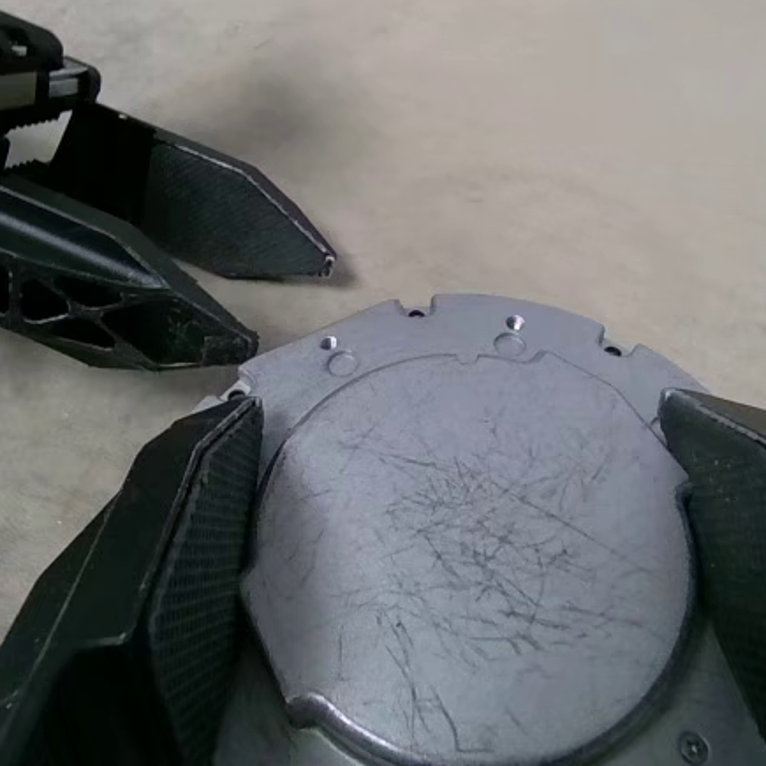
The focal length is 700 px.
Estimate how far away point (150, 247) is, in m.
0.114
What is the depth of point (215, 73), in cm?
22.8
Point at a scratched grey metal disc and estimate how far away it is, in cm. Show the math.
Pixel: (469, 585)
Opposite edges: (256, 530), (685, 530)
Size in the image = 685 − 256 = 429 px
Physical size ≈ 5.5 cm
Depth = focal length × physical size / size in the image = 700 × 5.5 / 429 = 9.0 cm
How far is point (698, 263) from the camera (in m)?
0.157
